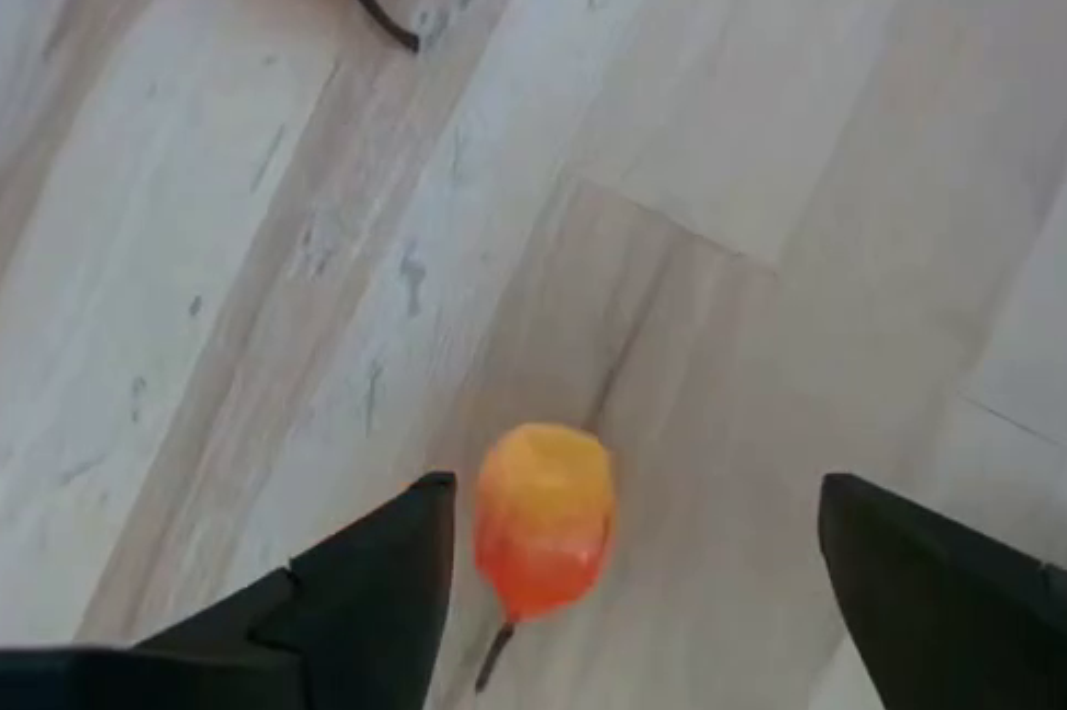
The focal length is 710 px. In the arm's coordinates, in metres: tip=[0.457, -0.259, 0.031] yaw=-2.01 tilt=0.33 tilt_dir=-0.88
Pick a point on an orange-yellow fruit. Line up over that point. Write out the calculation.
Orange-yellow fruit: pixel (544, 518)
Where the gripper would land: (615, 481)
Offset right in the picture ≈ -0.013 m
Offset up in the picture ≈ -0.005 m
Picture right, in the arm's axes = (cos(yaw), sin(yaw)) = (cos(-2.01), sin(-2.01)) = (-0.425, -0.905)
Picture up, in the arm's axes = (-sin(yaw), cos(yaw)) = (0.905, -0.425)
Move = offset right × picture right + offset up × picture up = -0.013 × (-0.425, -0.905) + (-0.005) × (0.905, -0.425) = (0.001, 0.014) m
Target = tip + move = (0.457, -0.259) + (0.001, 0.014) = (0.458, -0.245) m
Length of the move = √(0.001² + 0.014²) = 0.014 m
Lined up to begin with (within 0.02 m)? 0.014 < 0.02, so yes
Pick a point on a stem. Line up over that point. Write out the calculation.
Stem: pixel (380, 16)
Where the gripper would land: (615, 481)
Offset right in the picture ≈ -0.042 m
Offset up in the picture ≈ 0.086 m
Picture right, in the arm's axes = (cos(yaw), sin(yaw)) = (cos(-2.01), sin(-2.01)) = (-0.425, -0.905)
Picture up, in the arm's axes = (-sin(yaw), cos(yaw)) = (0.905, -0.425)
Move = offset right × picture right + offset up × picture up = -0.042 × (-0.425, -0.905) + 0.086 × (0.905, -0.425) = (0.096, 0.001) m
Target = tip + move = (0.457, -0.259) + (0.096, 0.001) = (0.553, -0.258) m
Length of the move = √(0.096² + 0.001²) = 0.096 m
Lined up to begin with (within 0.02 m)? 0.096 ≥ 0.02, so no
